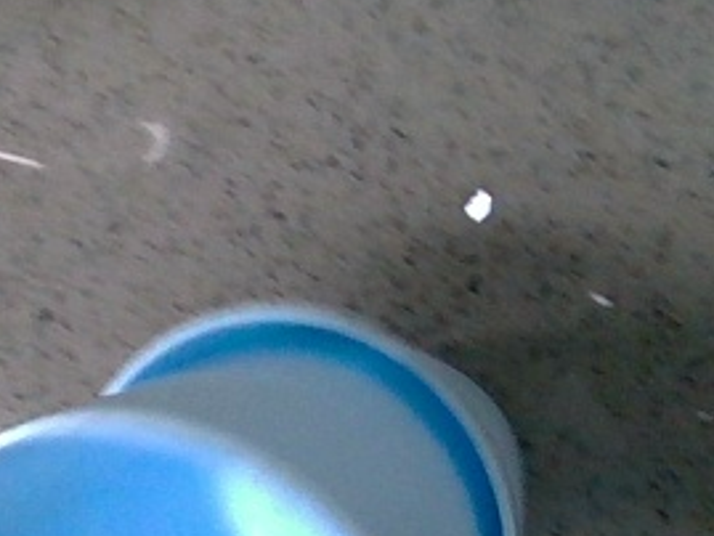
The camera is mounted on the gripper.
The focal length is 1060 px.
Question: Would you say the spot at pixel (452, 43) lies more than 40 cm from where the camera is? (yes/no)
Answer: no

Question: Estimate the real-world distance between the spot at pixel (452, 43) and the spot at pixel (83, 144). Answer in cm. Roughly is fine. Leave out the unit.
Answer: 10

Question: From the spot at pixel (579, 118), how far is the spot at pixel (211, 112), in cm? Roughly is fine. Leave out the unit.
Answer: 9

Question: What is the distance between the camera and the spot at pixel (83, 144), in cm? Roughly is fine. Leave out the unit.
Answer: 28

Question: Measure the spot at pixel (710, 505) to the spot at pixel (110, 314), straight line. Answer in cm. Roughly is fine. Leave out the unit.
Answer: 15

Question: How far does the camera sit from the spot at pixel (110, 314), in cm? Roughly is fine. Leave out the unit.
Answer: 27

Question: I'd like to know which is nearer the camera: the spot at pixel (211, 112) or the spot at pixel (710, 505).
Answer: spot at pixel (710, 505)

